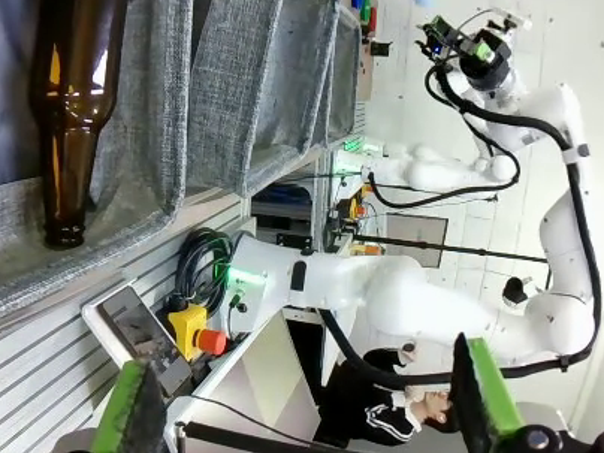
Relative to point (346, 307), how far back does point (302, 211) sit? 4.5 feet
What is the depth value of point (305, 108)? 2.3 feet
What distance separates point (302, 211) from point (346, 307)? 4.5 feet
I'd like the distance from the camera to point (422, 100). 11.1 feet
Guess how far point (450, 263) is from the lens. 11.7 feet
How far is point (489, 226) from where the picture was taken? 11.3 feet
